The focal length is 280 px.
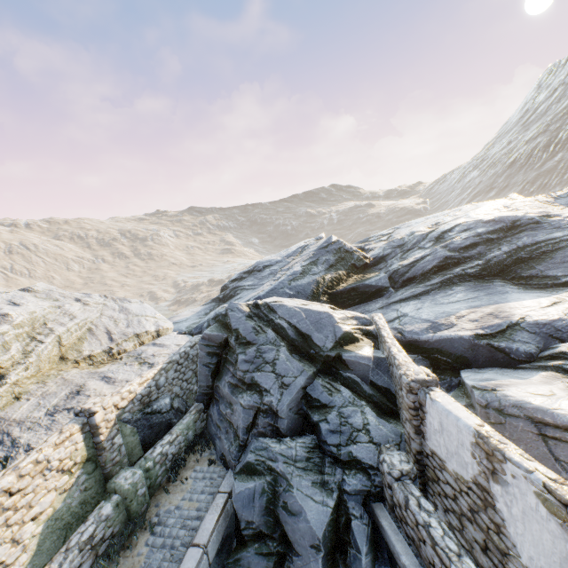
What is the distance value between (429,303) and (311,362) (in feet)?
22.4

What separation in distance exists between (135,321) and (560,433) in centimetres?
1820

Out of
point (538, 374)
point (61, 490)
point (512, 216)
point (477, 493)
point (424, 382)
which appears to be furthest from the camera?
point (512, 216)

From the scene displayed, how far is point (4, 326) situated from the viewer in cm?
1247

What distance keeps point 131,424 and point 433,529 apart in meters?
8.61

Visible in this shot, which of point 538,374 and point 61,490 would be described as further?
point 538,374

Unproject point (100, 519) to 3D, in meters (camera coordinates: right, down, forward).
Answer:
(-4.47, 5.75, 6.93)

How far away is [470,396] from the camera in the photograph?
8.25 metres

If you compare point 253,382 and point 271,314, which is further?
point 271,314

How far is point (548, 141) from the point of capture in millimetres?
74375

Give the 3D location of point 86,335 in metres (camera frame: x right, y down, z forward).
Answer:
(-10.18, 2.68, 14.64)

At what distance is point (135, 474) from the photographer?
7914mm

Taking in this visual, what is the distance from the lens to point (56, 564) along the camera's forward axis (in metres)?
6.04

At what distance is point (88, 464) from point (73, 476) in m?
0.42

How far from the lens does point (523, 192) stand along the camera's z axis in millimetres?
71938

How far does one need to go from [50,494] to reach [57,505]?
373mm

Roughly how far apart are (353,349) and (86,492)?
861 cm

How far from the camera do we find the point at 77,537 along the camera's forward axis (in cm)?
653

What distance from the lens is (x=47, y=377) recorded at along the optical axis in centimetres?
1161

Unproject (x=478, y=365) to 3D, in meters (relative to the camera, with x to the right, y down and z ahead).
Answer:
(6.60, 2.75, 9.62)

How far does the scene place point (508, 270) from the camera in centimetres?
1355

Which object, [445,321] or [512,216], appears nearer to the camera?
[445,321]

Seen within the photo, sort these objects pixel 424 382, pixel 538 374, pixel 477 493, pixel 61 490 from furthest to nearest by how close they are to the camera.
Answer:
pixel 538 374 → pixel 61 490 → pixel 424 382 → pixel 477 493
